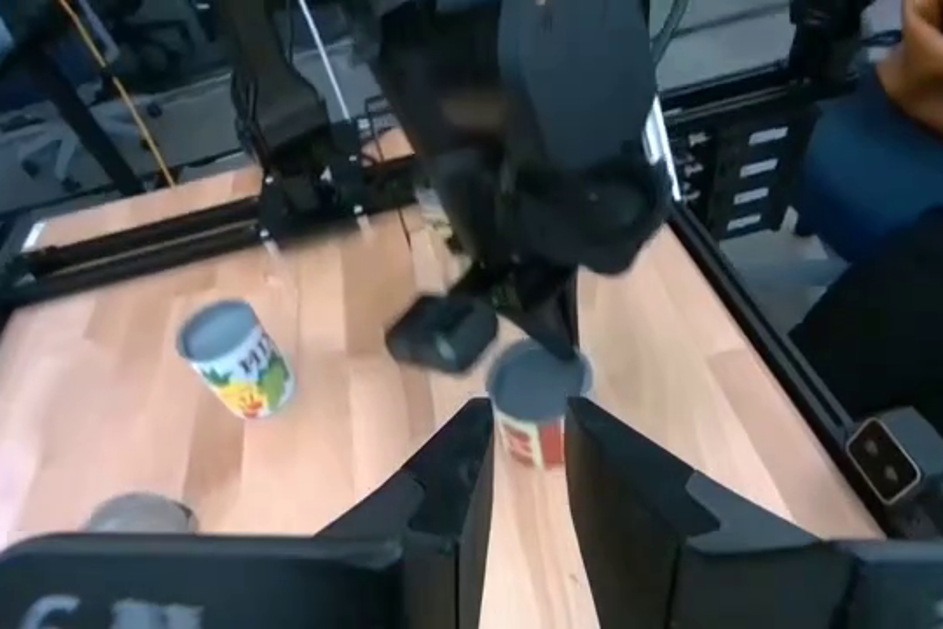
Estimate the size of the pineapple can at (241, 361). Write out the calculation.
Actual size ≈ 10.3 cm
Opposite edges: (199, 311), (280, 407)
Apparent size = √((280 − 199)² + (407 − 311)²) = 126 px
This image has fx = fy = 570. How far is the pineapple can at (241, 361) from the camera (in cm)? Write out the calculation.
Depth = focal length × actual size ÷ apparent size = 570 × 10.3 ÷ 126 = 46.6 cm
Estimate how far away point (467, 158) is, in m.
0.254
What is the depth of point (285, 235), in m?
0.623
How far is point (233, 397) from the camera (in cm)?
46.1
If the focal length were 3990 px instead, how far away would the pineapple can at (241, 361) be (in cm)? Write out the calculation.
Depth = focal length × actual size ÷ apparent size = 3990 × 10.3 ÷ 126 = 326.2 cm
